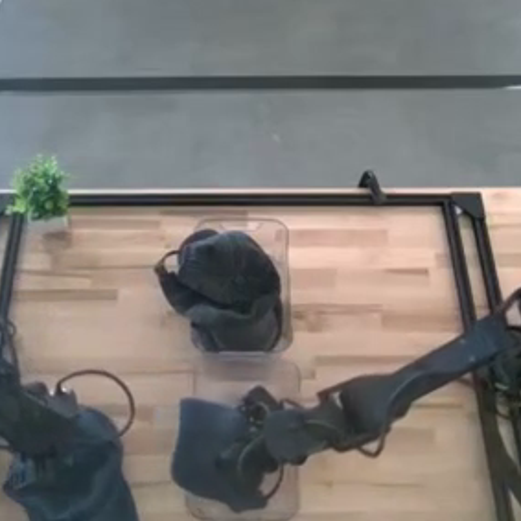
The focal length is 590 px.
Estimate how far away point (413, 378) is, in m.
0.713
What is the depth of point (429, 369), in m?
0.702
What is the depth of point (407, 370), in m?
0.719
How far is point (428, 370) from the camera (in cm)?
70.3
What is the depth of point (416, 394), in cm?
70.9
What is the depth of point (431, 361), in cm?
70.2
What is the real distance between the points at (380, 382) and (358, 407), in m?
0.043
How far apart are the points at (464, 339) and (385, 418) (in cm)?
13.6
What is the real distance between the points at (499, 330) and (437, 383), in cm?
9.5
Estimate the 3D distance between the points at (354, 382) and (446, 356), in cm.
11.9
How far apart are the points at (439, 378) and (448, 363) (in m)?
0.021
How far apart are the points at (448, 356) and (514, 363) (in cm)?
25.1
